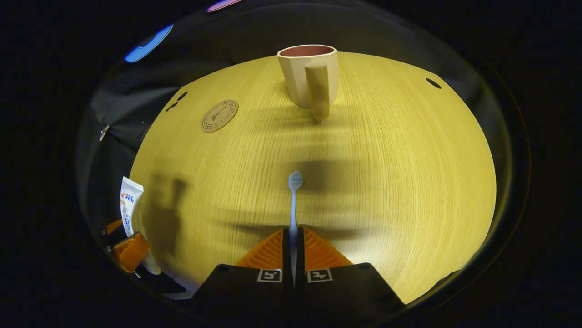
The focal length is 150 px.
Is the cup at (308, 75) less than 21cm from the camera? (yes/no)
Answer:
yes
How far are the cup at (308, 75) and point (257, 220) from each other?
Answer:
The straight-line distance between the cup at (308, 75) and point (257, 220) is 18.6cm.
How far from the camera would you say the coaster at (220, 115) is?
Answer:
The depth of the coaster at (220, 115) is 24.8cm.
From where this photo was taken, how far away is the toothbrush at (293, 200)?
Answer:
The camera is separated from the toothbrush at (293, 200) by 16.0cm.
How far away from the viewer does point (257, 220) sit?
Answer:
In camera coordinates, point (257, 220) has a depth of 16.1cm.
